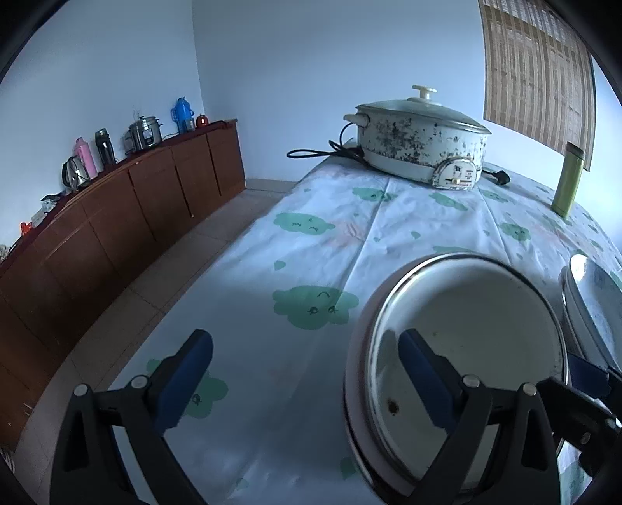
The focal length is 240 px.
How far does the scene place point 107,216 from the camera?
1125mm

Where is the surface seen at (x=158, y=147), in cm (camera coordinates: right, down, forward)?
(-107.3, -87.4, 135.6)

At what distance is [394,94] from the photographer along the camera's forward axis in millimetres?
1305

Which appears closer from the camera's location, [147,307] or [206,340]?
[206,340]

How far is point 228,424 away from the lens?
4.51 inches

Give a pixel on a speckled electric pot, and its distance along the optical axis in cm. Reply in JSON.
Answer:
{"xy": [420, 144], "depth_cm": 30.6}

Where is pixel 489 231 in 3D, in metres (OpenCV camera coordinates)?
(0.252, -0.047, 0.248)

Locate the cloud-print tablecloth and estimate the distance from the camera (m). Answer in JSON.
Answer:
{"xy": [311, 241], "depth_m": 0.246}

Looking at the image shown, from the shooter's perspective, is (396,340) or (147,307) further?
(147,307)

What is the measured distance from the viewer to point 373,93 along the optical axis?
53.71 inches

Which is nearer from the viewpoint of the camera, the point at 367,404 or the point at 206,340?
the point at 367,404

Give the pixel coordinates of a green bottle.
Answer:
[568,179]

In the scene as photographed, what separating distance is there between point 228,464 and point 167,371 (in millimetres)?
77

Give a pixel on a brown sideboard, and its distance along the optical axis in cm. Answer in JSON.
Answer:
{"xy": [117, 218], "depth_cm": 120.1}

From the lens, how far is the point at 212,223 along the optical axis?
1923 millimetres

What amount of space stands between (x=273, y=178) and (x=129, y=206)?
1406 millimetres

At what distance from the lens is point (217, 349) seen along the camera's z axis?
15.6cm

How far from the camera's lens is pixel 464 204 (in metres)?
0.306

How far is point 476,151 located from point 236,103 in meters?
2.262

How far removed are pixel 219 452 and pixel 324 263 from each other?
176 mm

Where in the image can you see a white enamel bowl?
(467, 334)

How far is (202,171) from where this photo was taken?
5.935 feet
